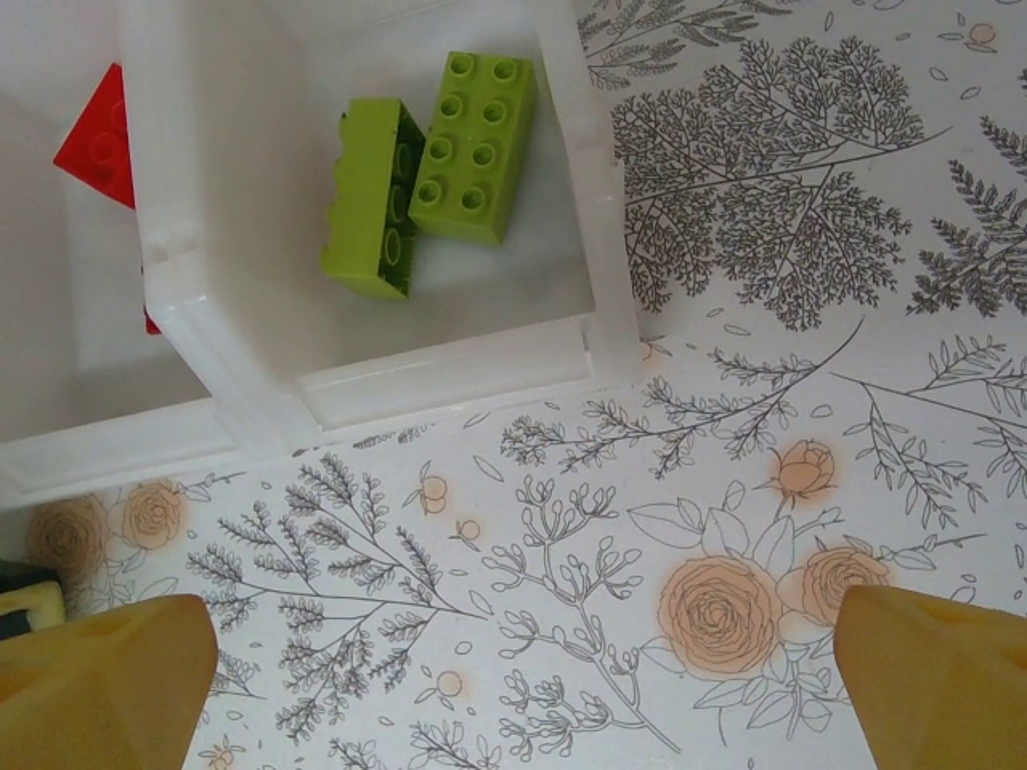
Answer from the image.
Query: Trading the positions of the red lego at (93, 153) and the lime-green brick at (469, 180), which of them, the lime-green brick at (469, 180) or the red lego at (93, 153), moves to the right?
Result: the red lego
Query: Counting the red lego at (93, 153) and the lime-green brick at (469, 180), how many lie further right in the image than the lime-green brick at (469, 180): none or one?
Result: none
